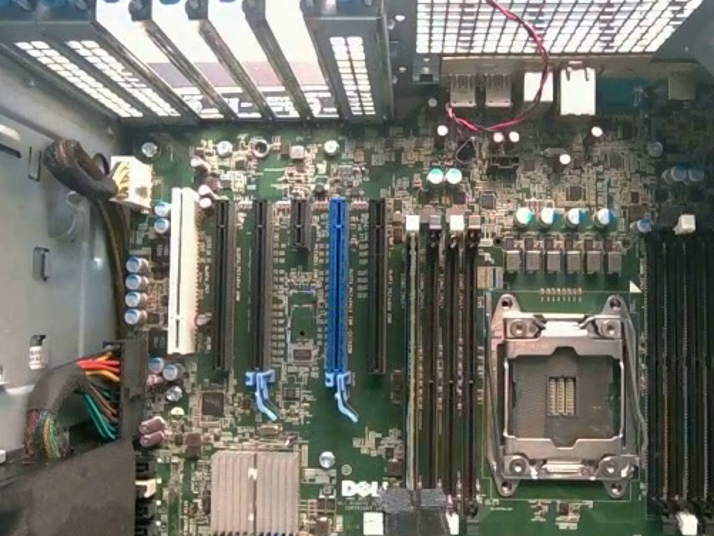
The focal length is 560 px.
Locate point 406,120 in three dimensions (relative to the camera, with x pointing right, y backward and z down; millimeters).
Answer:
(27, -305, -79)

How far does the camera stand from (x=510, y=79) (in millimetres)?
284

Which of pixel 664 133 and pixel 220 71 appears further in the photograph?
pixel 664 133

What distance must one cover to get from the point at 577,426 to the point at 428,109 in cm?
18.5

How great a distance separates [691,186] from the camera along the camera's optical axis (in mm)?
287

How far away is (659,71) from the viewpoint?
10.73 inches

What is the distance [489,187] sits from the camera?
11.71 inches

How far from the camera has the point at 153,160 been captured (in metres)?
0.317

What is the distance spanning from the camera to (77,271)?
0.922 ft

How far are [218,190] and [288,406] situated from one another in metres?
0.123

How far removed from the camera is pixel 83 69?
0.812 feet

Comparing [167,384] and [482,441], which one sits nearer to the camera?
[482,441]

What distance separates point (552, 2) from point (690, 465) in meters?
0.232

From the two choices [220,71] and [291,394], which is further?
[291,394]

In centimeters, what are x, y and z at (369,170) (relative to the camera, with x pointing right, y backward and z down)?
(0.7, -30.5, -5.2)

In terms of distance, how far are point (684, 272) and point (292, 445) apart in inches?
8.83

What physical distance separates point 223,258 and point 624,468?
0.235 metres

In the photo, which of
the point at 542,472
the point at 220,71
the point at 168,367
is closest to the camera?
the point at 220,71

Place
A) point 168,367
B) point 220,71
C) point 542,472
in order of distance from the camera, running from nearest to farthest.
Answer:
point 220,71 < point 542,472 < point 168,367

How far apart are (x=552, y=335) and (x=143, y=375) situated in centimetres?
21.3

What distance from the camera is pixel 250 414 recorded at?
30.0 centimetres

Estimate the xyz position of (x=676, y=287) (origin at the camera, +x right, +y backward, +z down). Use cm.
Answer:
(16.6, -28.1, 1.0)

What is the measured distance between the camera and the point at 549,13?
229 mm
